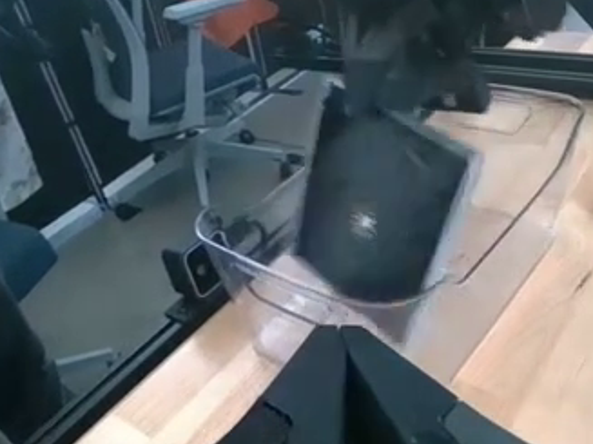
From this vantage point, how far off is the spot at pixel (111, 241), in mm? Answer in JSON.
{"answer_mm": 2203}
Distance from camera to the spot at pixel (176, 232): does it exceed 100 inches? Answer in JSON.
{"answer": false}
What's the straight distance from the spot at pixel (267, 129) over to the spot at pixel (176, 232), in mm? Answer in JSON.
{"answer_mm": 770}
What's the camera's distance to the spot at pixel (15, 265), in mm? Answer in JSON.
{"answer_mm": 1175}
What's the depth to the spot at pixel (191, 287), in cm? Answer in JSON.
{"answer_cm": 45.4}
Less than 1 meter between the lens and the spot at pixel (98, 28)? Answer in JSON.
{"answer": false}
